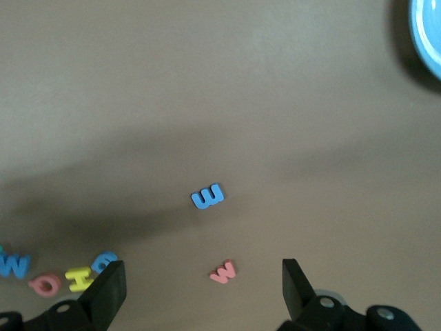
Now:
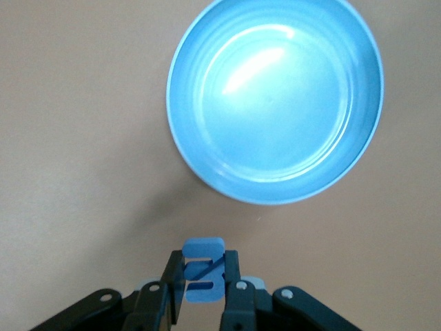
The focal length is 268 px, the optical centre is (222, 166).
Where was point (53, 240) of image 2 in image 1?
[233, 40]
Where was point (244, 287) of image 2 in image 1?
on the gripper
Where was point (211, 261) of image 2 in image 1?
moved
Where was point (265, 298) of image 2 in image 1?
on the gripper
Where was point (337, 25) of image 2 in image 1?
out of view
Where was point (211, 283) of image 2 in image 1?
moved
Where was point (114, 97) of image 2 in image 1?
out of view
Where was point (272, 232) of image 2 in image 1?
[413, 123]
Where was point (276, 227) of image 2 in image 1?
[419, 120]
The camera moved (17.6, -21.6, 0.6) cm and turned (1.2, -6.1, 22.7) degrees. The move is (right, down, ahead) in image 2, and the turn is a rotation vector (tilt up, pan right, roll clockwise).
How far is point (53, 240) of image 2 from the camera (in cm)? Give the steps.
Same point in image 1: (233, 40)
Lens distortion: small
Corrected for the turn = (233, 40) rotated by (-1.2, 6.1, -22.7) degrees = (213, 47)
Parallax in y = 47 - 240 = -193 px
Pixels from centre = 47 - 166 = -119 px
Depth = (focal length * move down - pixels from centre * move ahead) / parallax = (268 * (-21.6) - (-119) * 0.6) / (-193) = (-5788.8 - (-71.4)) / (-193) = -5717.4 / (-193) = 29.6 cm
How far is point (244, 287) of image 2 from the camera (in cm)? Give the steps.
Same point in image 1: it moves with the camera, so can't triangulate
Depth: about 11.5 cm
